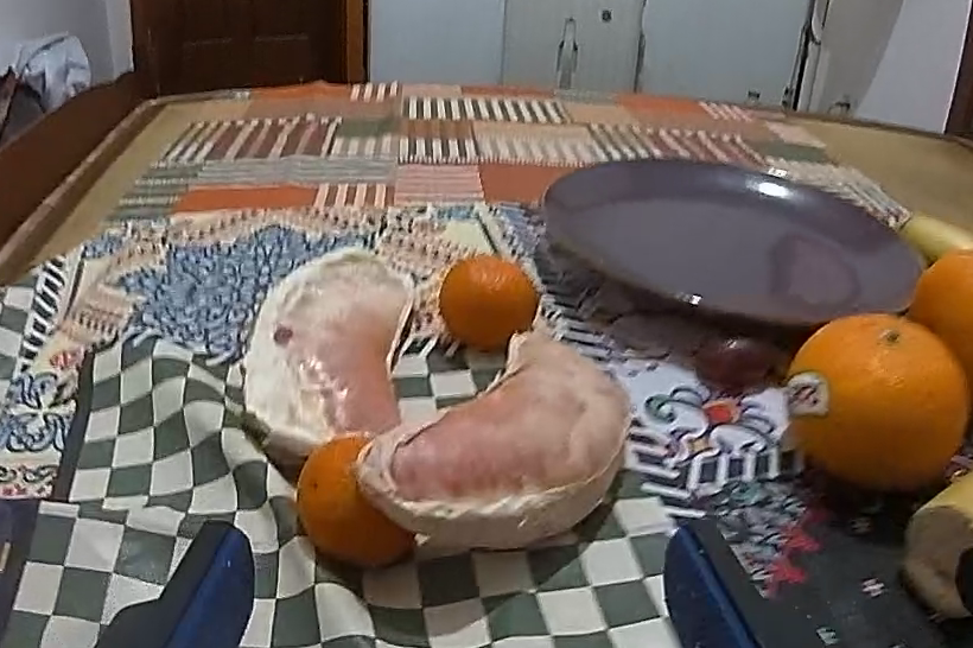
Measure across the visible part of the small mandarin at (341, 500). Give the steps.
Actual span ≈ 3.4 cm
Edge pixels: (318, 447), (372, 567)
Span in pixels = √((372 - 318)² + (567 - 447)²) = 132 px
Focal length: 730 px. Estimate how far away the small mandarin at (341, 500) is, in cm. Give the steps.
Depth = focal length × actual span / span in pixels = 730 × 3.4 / 132 = 18.8 cm
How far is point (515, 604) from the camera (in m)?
0.176
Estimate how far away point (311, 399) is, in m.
0.225
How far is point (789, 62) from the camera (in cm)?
214.2
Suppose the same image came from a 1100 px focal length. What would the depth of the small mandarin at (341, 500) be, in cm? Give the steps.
Depth = focal length × actual span / span in pixels = 1100 × 3.4 / 132 = 28.3 cm
